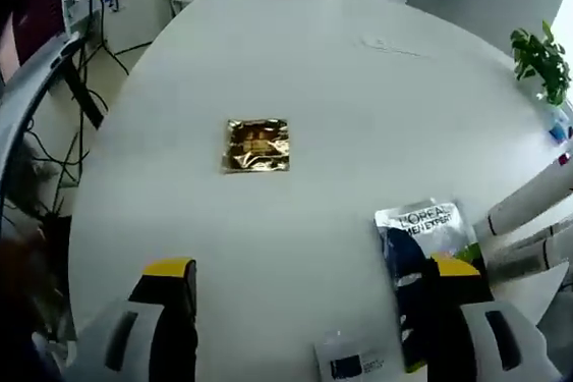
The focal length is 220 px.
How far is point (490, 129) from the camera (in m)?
0.290
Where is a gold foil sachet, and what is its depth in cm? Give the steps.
Position in the image: (258, 143)
Edges: (227, 146), (288, 146)
Apparent span = 288 − 227 = 61 px
Actual span ≈ 6.1 cm
Depth = focal length × actual span ÷ apparent span = 220 × 6.1 ÷ 61 = 22.0 cm
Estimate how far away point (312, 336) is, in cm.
12.2
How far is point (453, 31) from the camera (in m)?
0.676
